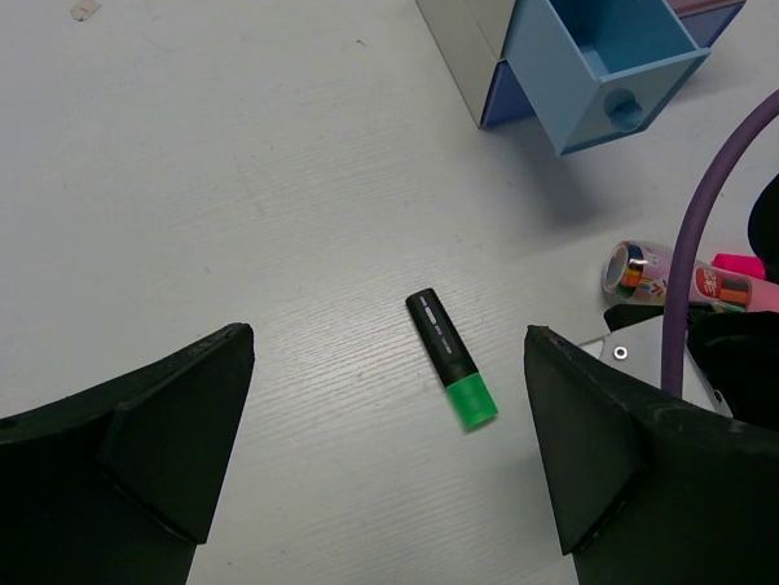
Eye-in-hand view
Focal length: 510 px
how much further forward from fingertips to the green-capped marker at [450, 359]
I need it in cm.

10.5 centimetres

how much further forward from fingertips to the light blue drawer at [602, 42]
I need it in cm.

28.9 centimetres

How far do I shift left or right to line up with the green-capped marker at [450, 359], in cm?

Right by 3.8 centimetres

